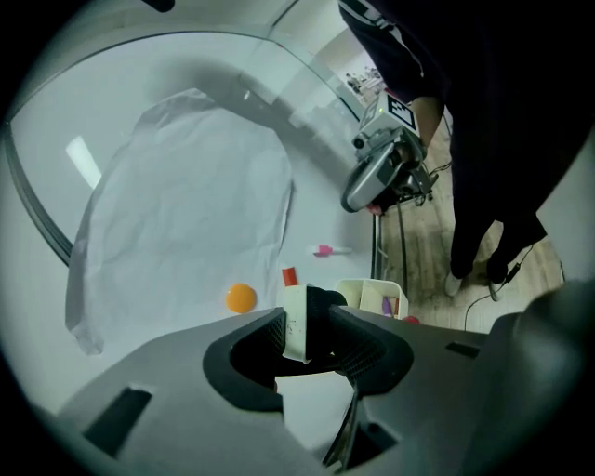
**Which one is closer up, the point at (328, 313) or the point at (204, 119)?**
the point at (328, 313)

**Estimate how far from the lens the point at (197, 245) is.**
120 millimetres

**If you measured from the camera, would the point at (308, 156) or the point at (221, 221) be closer?**
the point at (221, 221)

**How far from the camera would you say the point at (192, 172) is?**
122 millimetres

